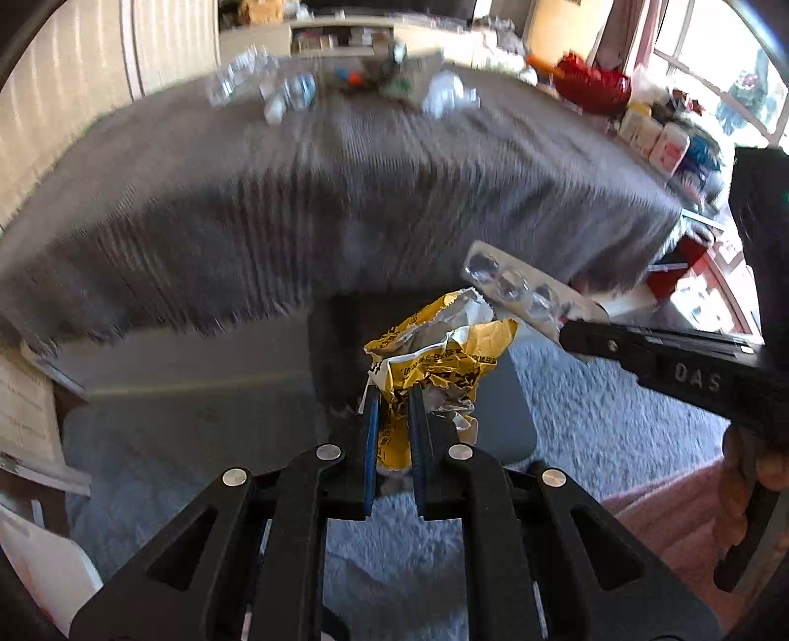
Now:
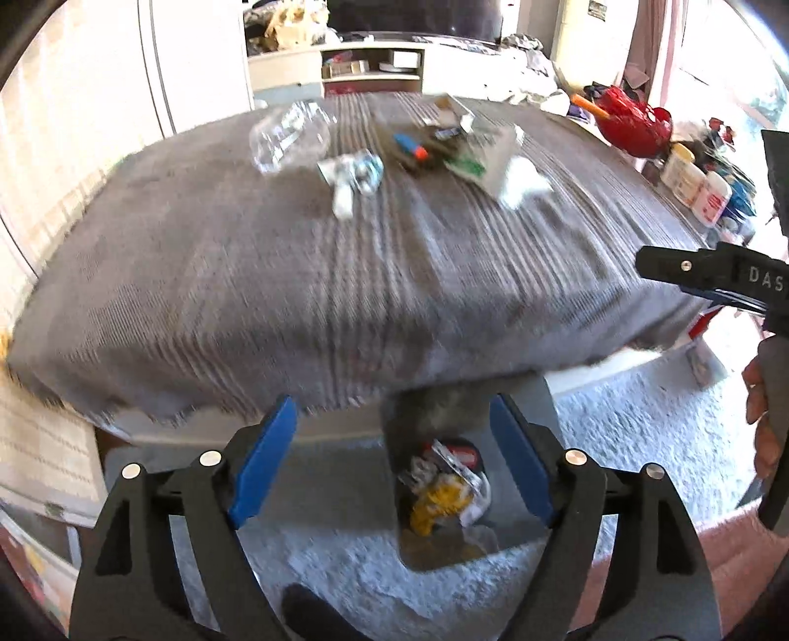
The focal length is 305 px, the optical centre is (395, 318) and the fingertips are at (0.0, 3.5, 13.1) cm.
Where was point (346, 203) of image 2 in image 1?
[277, 111]
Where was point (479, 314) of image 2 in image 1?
[385, 175]
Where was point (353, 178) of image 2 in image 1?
[287, 93]
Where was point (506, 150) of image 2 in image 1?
[431, 67]
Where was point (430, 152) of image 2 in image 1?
[365, 80]
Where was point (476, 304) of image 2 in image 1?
[381, 166]
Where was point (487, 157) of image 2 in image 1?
[415, 75]
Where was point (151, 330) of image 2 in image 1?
[94, 218]
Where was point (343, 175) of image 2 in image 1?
[280, 93]
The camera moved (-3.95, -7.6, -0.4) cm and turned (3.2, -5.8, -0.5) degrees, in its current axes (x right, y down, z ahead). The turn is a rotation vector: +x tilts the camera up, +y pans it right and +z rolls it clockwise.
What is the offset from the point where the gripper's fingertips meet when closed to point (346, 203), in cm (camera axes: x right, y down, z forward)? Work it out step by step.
Match in image 1: (277, 111)
Lens distortion: too large to triangulate
Depth by eye ~ 22.2 cm
Right of the camera ~ -3.8 cm
Down from the camera ~ -8.8 cm
From the fingertips = (right, down, depth) - fingertips = (-3.8, -8.8, 22.2) - (0.0, 3.5, 13.1) = (-3.8, -12.3, 9.1) cm
Between the fingers? no
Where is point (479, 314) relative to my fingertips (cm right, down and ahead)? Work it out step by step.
Match in image 1: (385, 175)
Lens distortion: too large to triangulate
Depth by eye ~ 18.7 cm
Right of the camera ~ 5.3 cm
Down from the camera ~ -0.2 cm
From the fingertips = (right, down, depth) - fingertips = (5.3, -0.2, 18.7) - (0.0, 3.5, 13.1) = (5.3, -3.7, 5.6) cm
Between the fingers? no
